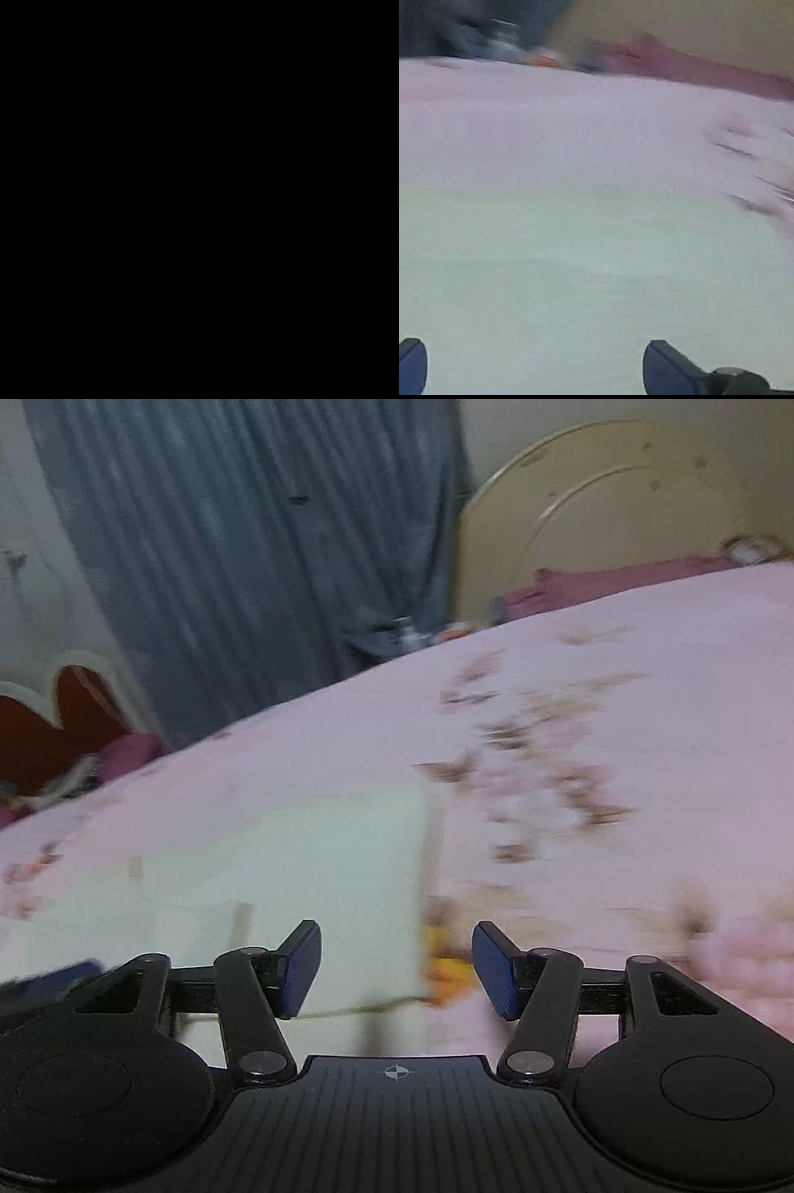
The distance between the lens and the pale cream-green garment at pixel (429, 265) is 24 centimetres.
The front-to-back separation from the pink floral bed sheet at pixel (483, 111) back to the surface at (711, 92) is 22 centimetres.
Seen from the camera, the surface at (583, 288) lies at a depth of 26 centimetres.
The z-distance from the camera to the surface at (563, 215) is 31 centimetres.
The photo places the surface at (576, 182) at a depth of 35 centimetres.
